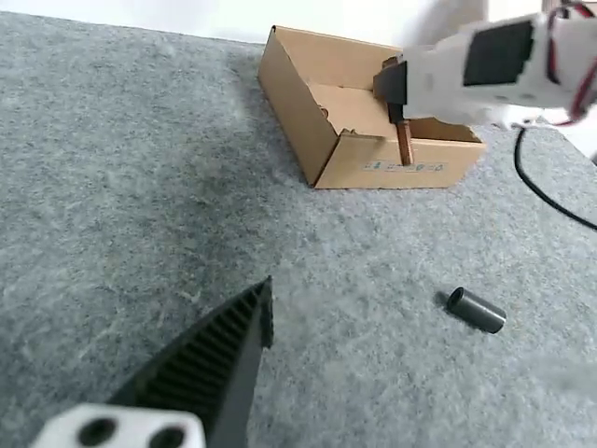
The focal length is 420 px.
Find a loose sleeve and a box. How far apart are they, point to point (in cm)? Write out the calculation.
Loose sleeve: at (476, 311), depth ≈ 27.8 cm
Box: at (298, 104), depth ≈ 33.1 cm
Gap in the image plane ≈ 19.1 cm
Depth gap = 33.1 - 27.8 = 5.3 cm
Distance = √(gap in the image plane² + depth gap²) = √(19.1² + 5.3²) = 19.8 cm
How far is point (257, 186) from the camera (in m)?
0.302
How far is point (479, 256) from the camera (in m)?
0.338
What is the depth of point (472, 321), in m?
0.282
